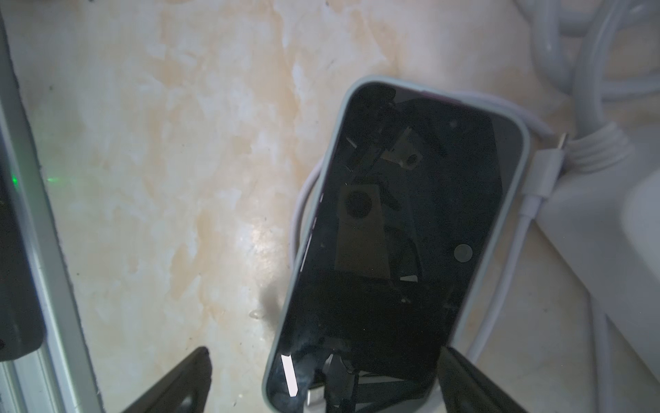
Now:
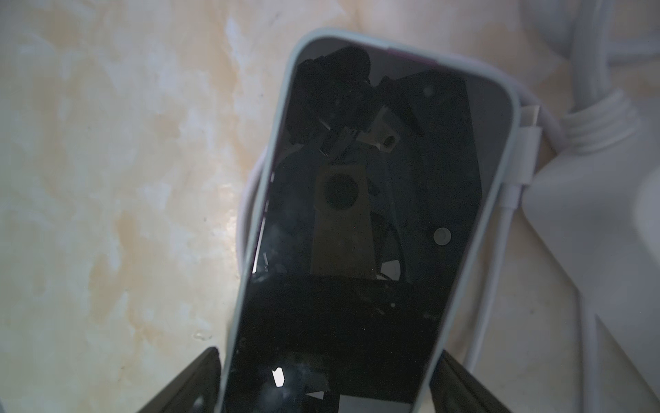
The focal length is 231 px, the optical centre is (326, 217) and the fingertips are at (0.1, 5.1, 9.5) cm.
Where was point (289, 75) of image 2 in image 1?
[341, 116]
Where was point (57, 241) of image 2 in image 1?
[150, 232]
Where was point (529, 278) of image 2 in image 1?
[542, 280]
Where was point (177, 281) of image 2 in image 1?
[240, 268]
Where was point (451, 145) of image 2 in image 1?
[473, 164]
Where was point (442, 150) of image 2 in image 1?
[465, 168]
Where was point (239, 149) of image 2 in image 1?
[296, 164]
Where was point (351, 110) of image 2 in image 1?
[377, 131]
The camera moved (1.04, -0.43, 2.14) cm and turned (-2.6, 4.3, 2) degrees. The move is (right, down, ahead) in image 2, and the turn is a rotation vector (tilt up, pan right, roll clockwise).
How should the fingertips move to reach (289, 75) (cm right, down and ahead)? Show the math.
Same point in image 1: (341, 116)
Lens distortion: small
With the camera's turn undone = (341, 116) rotated by (2.6, -4.3, -2) degrees = (320, 103)
Disparity in x = 320 - 289 = 31 px
Pixels from centre = 320 - 326 = -6 px
Depth = (focal length · move right - pixels from centre · move ahead) / disparity = (231 · 1.04 - (-6) · 2.14) / 31 = (240.24 - (-12.84)) / 31 = 253.08 / 31 = 8.2 cm
Right of the camera ≈ -1.3 cm
Down from the camera ≈ -4.7 cm
Offset = (right, down, depth) - fingertips = (-1.3, -4.7, 8.2) - (0.1, 5.1, 9.5) = (-1.4, -9.8, -1.3) cm
Would closing now pinch that exact spot? no
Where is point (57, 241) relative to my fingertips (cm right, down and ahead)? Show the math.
Same point in image 1: (150, 232)
Lens distortion: small
With the camera's turn undone = (150, 232) rotated by (2.6, -4.3, -2) degrees = (122, 229)
Disparity in x = 122 - 57 = 65 px
Pixels from centre = 122 - 326 = -204 px
Depth = (focal length · move right - pixels from centre · move ahead) / disparity = (231 · 1.04 - (-204) · 2.14) / 65 = (240.24 - (-436.56)) / 65 = 676.8 / 65 = 10.4 cm
Right of the camera = (x - centre x) · depth / focal length = (57 - 326) · 10.4 / 231 = -12.1 cm
Down from the camera = (y - centre y) · depth / focal length = (241 - 217) · 10.4 / 231 = 1.1 cm
Offset = (right, down, depth) - fingertips = (-12.1, 1.1, 10.4) - (0.1, 5.1, 9.5) = (-12.2, -4.0, 0.9) cm
Would closing now pinch that exact spot? no
